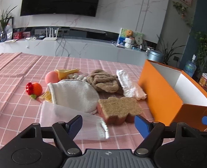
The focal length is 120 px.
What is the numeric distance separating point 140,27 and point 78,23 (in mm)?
986

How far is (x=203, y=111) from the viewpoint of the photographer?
8.72 inches

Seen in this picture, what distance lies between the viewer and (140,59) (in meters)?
1.743

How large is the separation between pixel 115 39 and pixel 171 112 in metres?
1.763

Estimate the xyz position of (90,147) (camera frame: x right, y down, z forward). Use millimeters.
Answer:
(-27, 129, 213)

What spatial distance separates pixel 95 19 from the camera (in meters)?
1.569

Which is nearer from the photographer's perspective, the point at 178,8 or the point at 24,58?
the point at 24,58

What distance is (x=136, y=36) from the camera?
173.4cm

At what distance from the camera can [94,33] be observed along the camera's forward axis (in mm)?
1703

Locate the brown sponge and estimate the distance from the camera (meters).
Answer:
(119, 108), 0.283 meters

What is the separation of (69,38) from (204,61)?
108.96 inches

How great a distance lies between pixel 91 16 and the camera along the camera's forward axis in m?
1.450

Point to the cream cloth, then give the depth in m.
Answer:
[76,94], 0.303 m

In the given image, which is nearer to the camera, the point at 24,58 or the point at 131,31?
the point at 24,58

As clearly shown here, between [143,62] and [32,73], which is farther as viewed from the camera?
[143,62]

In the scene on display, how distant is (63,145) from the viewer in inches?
2.50

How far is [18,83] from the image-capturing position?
33.7 centimetres

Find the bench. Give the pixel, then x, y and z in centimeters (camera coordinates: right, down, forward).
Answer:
(13,72), at (-39.4, -5.6, 40.0)

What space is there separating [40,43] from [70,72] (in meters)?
1.359

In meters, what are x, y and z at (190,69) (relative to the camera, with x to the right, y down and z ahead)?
(1.850, -0.333, 1.977)
